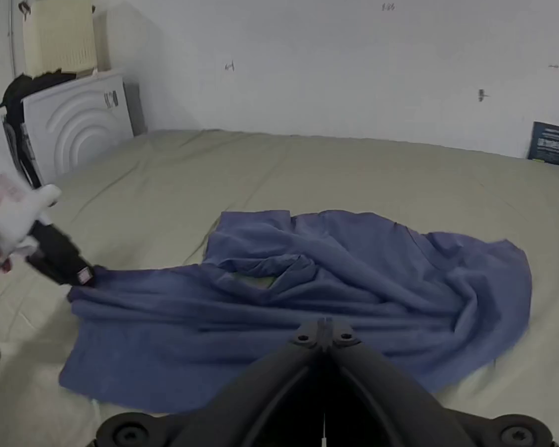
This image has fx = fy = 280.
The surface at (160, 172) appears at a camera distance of 30.0 in.
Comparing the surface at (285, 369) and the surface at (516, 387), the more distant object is the surface at (516, 387).
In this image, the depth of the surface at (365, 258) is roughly 14.8 in.
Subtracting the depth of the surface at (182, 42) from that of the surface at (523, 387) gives -35.4 in.
